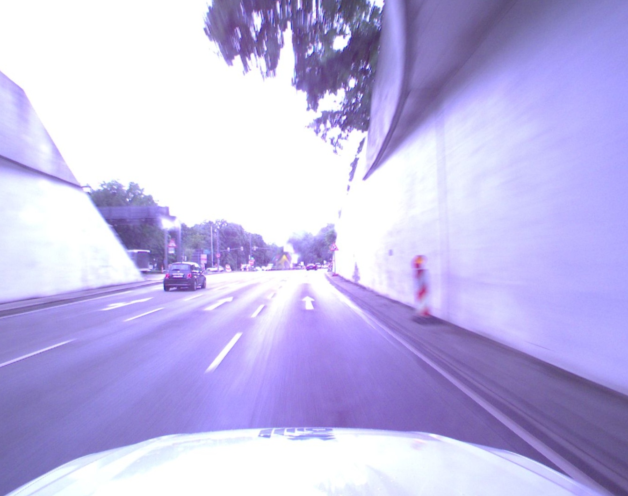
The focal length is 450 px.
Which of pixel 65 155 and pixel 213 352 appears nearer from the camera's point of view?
pixel 213 352

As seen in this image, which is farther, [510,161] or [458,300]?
[458,300]

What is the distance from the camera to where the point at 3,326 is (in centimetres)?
960

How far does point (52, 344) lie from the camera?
24.9 ft

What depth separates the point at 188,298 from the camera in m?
17.2

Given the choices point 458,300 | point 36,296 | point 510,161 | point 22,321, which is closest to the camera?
point 510,161

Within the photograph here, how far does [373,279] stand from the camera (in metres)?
19.4

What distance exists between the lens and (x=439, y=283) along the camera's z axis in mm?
10450

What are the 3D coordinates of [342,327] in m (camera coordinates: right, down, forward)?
(0.60, 1.77, 10.18)

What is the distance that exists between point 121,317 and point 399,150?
31.0 feet

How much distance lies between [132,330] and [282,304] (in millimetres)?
6246

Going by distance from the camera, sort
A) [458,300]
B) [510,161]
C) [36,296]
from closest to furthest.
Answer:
[510,161] → [458,300] → [36,296]

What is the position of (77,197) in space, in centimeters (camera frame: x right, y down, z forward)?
(-1093, -227, 2035)

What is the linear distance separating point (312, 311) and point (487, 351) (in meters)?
6.75

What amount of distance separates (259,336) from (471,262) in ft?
13.9

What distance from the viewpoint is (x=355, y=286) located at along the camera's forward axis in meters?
22.9

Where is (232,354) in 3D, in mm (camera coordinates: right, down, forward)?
(-1306, 1663, 7045)

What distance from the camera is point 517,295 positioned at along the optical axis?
6826mm

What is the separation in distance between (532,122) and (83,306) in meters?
13.1

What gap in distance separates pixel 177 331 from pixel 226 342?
69.4 inches

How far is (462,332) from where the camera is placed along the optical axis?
27.8 feet

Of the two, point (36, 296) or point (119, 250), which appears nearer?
point (36, 296)

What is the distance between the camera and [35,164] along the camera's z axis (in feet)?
54.6
